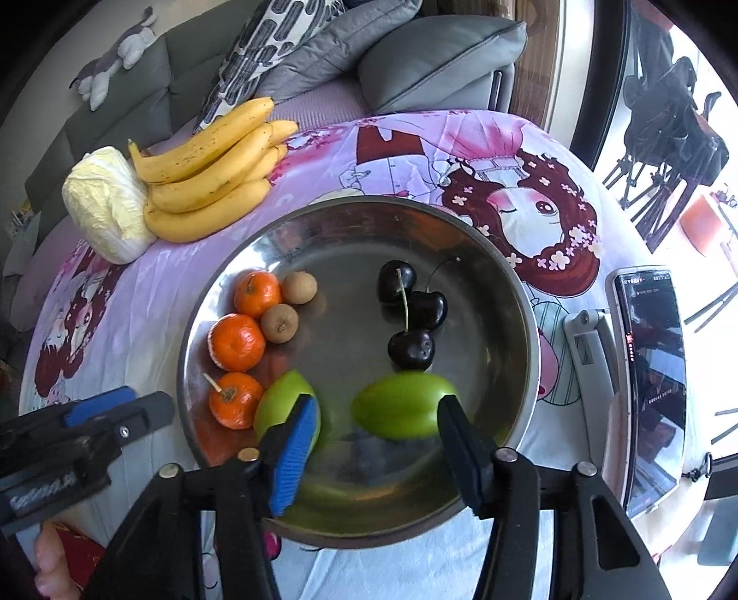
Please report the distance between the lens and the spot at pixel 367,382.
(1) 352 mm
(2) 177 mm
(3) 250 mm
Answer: 2
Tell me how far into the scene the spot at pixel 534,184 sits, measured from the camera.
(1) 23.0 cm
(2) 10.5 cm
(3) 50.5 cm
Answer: 1
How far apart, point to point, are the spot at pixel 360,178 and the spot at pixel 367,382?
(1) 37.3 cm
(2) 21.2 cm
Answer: 2
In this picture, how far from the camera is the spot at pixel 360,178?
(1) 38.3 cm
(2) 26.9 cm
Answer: 2
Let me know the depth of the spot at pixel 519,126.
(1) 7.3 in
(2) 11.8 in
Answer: 2
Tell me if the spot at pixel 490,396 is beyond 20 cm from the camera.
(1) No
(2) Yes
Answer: 1
